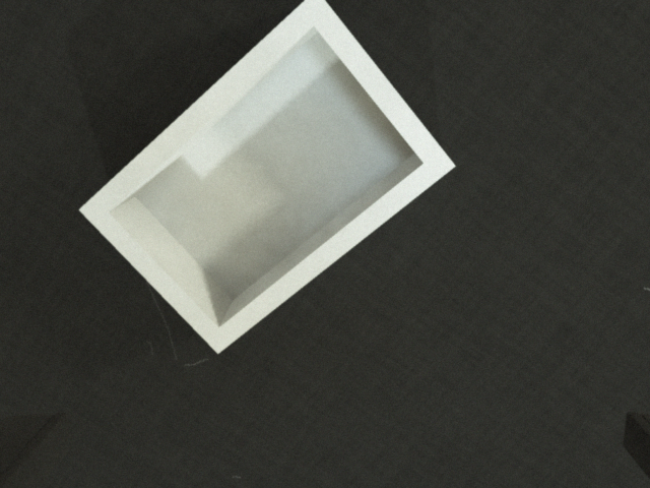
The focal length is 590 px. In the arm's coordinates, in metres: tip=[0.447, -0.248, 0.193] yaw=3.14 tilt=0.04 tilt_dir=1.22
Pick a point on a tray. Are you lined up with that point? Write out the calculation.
Tray: pixel (268, 177)
Spot straight below the gripper: (346, 242)
Error right in the picture ≈ -0.027 m
Error up in the picture ≈ 0.017 m
Picture right, in the arm's axes = (cos(yaw), sin(yaw)) = (cos(3.14), sin(3.14)) = (-1.000, 0.002)
Picture up, in the arm's axes = (-sin(yaw), cos(yaw)) = (-0.002, -1.000)
Move = error right × picture right + error up × picture up = -0.027 × (-1.000, 0.002) + 0.017 × (-0.002, -1.000) = (0.027, -0.017) m
Target = tip + move = (0.447, -0.248) + (0.027, -0.017) = (0.474, -0.265) m
Distance to move = √(0.027² + (-0.017)²) = 0.032 m
Lined up (within 0.02 m)? 0.032 ≥ 0.02, so no
